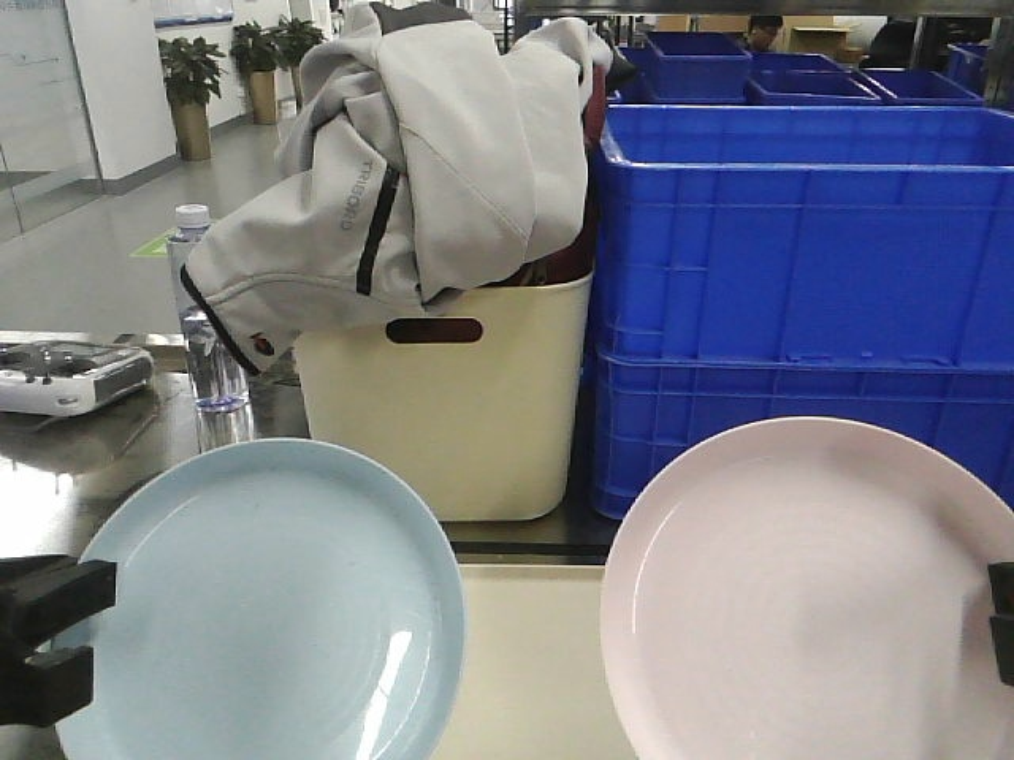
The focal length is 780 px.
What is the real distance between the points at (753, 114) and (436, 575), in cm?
66.8
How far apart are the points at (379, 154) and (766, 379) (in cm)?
35.9
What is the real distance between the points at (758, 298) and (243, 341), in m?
0.39
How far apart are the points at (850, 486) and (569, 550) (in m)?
0.35
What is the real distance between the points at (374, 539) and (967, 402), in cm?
51.3
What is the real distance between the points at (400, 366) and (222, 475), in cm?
24.7
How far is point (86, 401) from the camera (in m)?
0.85
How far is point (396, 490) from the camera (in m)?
0.40
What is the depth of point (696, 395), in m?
0.65
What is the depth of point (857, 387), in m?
0.64
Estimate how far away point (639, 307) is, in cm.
62.4
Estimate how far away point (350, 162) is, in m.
0.49
